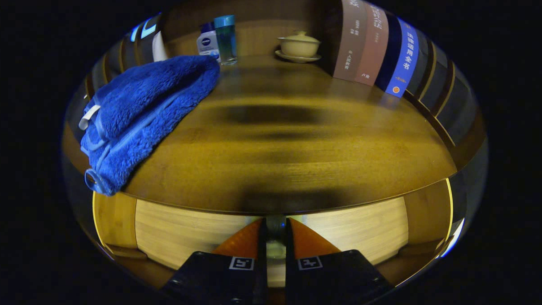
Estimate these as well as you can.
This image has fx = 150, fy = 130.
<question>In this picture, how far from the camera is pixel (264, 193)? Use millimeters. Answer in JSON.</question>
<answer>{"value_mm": 77}</answer>
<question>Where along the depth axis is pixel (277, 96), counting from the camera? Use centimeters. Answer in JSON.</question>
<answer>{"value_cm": 13}</answer>
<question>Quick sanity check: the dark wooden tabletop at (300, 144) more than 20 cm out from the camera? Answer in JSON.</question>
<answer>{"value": false}</answer>
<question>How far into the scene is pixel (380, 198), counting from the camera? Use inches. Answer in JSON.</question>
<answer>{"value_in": 3}</answer>
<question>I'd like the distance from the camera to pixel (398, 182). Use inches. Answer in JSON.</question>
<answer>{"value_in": 3}</answer>
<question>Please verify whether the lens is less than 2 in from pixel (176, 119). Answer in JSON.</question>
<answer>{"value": false}</answer>
